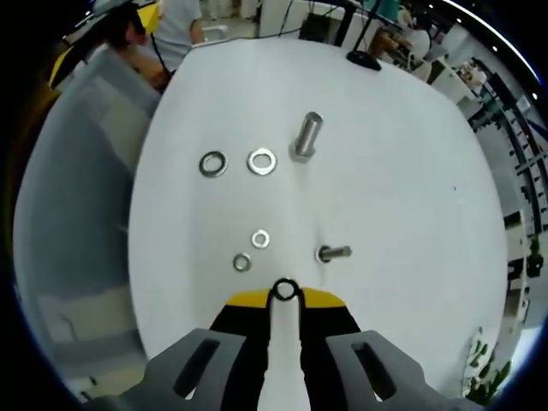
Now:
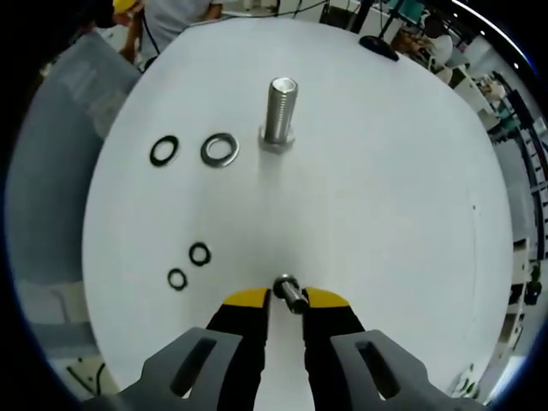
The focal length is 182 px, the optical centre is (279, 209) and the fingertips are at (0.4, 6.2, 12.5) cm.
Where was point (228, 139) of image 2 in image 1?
[266, 153]
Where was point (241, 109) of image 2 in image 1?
[268, 126]
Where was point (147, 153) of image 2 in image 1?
[196, 166]
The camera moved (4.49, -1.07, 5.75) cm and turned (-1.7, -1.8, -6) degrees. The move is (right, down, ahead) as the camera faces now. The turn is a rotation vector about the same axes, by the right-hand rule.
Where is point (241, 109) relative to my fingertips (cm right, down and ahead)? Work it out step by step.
Match in image 1: (268, 126)
Lens distortion: too large to triangulate
Estimated depth ~ 16.4 cm
Right of the camera ~ -4.0 cm
Down from the camera ~ -10.3 cm
From the fingertips = (right, down, depth) - fingertips = (-4.0, -10.3, 16.4) - (0.4, 6.2, 12.5) = (-4.4, -16.5, 3.9) cm
If I closed now, would that point be between the fingertips? no
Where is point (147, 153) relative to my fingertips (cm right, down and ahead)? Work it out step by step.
Match in image 1: (196, 166)
Lens distortion: too large to triangulate
Estimated depth ~ 14.3 cm
Right of the camera ~ -13.4 cm
Down from the camera ~ -5.7 cm
From the fingertips = (right, down, depth) - fingertips = (-13.4, -5.7, 14.3) - (0.4, 6.2, 12.5) = (-13.8, -11.9, 1.8) cm
If I closed now, would that point be between the fingertips? no
